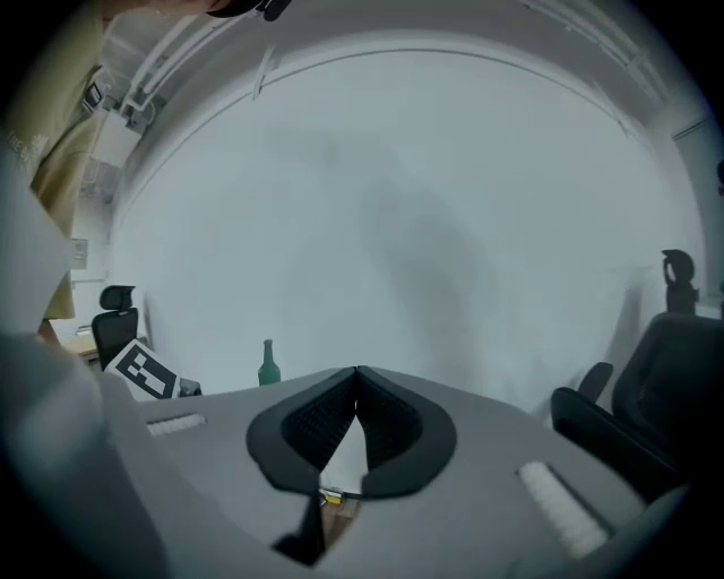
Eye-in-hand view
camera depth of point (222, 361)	598mm
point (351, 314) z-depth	487mm
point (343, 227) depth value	476mm
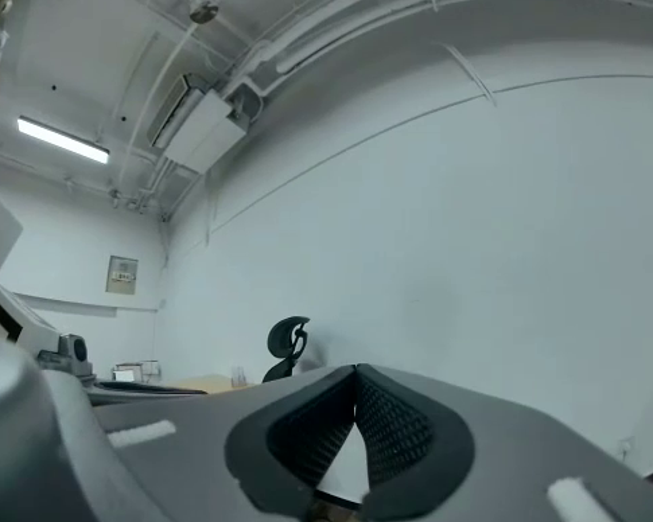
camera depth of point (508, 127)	648mm
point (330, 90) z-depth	1493mm
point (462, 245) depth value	732mm
